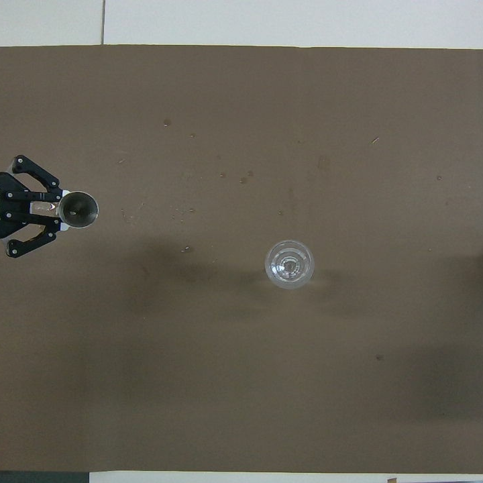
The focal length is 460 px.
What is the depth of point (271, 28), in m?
0.91
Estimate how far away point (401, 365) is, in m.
0.84
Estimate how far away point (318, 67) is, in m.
0.89
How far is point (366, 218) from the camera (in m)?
0.86
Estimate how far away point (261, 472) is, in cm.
81.2
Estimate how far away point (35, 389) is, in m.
0.82
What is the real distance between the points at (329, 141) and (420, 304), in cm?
35.1
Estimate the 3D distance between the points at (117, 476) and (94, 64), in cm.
76.9
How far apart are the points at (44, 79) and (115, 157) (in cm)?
20.9
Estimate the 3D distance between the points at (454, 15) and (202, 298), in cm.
74.1
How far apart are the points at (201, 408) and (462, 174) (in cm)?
64.8
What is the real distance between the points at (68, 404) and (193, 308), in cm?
27.3
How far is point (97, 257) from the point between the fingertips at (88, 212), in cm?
21.4
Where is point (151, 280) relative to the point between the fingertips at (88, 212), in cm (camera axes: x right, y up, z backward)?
3.3, -11.3, -19.1
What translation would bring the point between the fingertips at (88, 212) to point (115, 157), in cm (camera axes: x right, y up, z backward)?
-4.4, 11.9, -21.7
